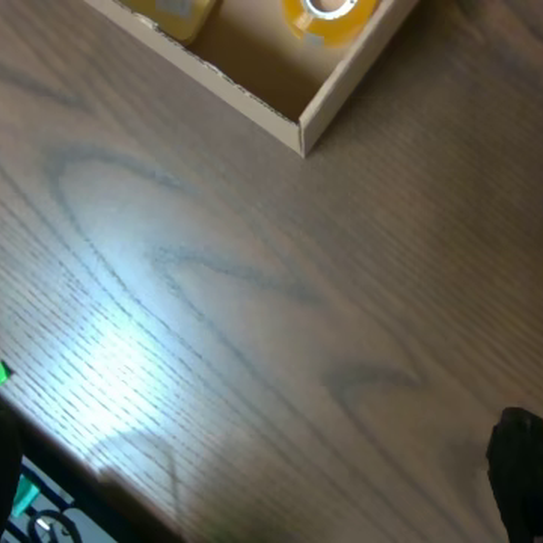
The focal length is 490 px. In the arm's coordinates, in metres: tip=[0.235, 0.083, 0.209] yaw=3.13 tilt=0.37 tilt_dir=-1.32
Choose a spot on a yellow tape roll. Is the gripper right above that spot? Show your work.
Yellow tape roll: pixel (331, 27)
Where the gripper would land: (284, 298)
Gap right in the image ~ 0.026 m
Gap up in the image ~ 0.158 m
Image right, in the arm's axes = (cos(yaw), sin(yaw)) = (cos(3.13), sin(3.13)) = (-1.000, 0.012)
Image up, in the arm's axes = (-sin(yaw), cos(yaw)) = (-0.012, -1.000)
Move = gap right * image right + gap up * image up = 0.026 * (-1.000, 0.012) + 0.158 * (-0.012, -1.000) = (-0.028, -0.158) m
Target = tip + move = (0.235, 0.083) + (-0.028, -0.158) = (0.207, -0.075) m
Length of the move = sqrt((-0.028)**2 + (-0.158)**2) = 0.160 m
Lined up (within 0.02 m)? 0.160 >= 0.02, so no
